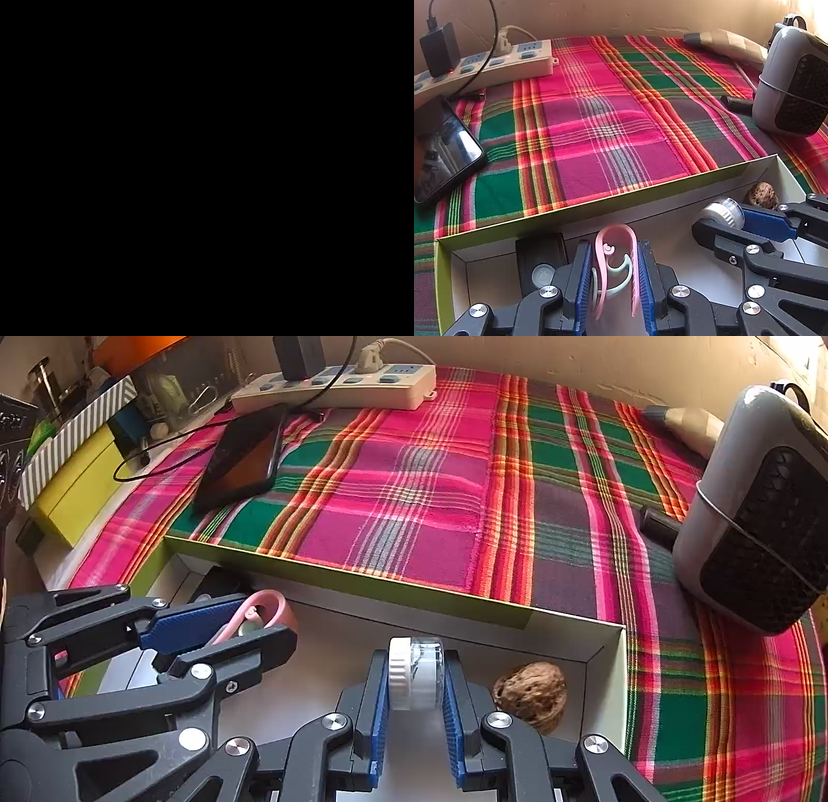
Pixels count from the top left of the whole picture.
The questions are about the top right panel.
**Identify whichever of the surface at column 478, row 115 and the shallow box at column 575, row 212 lies farther from the camera.**
the surface at column 478, row 115

**closer to camera: the pink clip at column 617, row 252 or the phone at column 439, row 154?**
the pink clip

**Would you say the surface at column 791, row 169 or the surface at column 727, row 59 is farther from the camera?**
the surface at column 727, row 59

**The surface at column 689, row 17 further away than the surface at column 779, row 247? Return a boolean.**
true

**Next, the distance between the phone at column 439, row 154 and the shallow box at column 575, row 212. No need to be exact.**
15 centimeters

**what depth is the surface at column 801, row 212 at
No need to be exact.**
11 centimeters

**Tell me the distance from the viewpoint to the surface at column 808, row 205. No need to be exact.**
11 centimeters

